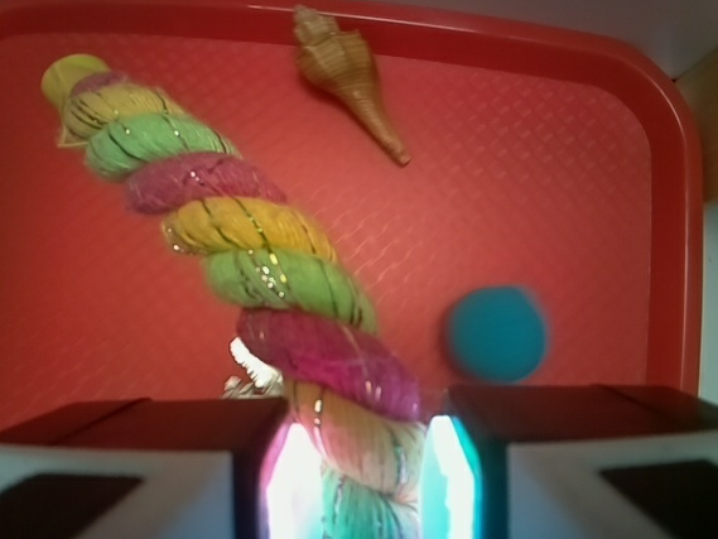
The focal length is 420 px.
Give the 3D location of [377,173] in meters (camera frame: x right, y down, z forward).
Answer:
(0.009, -0.046, 0.201)

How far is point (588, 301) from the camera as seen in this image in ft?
0.656

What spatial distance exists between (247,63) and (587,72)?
17.1cm

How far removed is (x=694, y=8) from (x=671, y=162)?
7.2 cm

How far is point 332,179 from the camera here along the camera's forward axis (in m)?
0.200

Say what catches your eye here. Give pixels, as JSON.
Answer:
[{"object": "rope", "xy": [261, 263]}]

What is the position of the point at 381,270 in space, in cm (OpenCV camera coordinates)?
(1.1, 0.1, 19.8)

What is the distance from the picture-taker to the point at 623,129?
0.685 ft

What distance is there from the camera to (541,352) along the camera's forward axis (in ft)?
0.621

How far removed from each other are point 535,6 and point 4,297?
0.961 feet

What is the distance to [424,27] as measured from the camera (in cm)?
19.5

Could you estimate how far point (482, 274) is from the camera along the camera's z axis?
0.199 metres

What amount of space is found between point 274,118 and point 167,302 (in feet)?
0.336

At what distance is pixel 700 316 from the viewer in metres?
0.187

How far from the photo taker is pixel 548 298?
0.199 m
